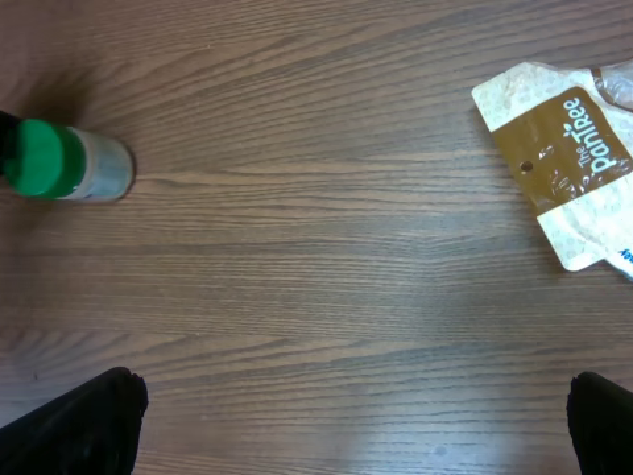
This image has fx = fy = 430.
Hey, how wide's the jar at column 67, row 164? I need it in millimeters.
I'd estimate 65mm.
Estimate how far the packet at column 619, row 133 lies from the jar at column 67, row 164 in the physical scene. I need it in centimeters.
Straight line: 43.9cm.
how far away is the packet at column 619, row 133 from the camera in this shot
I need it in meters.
It's about 0.267m away.
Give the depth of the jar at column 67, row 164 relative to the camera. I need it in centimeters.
About 37.8cm.
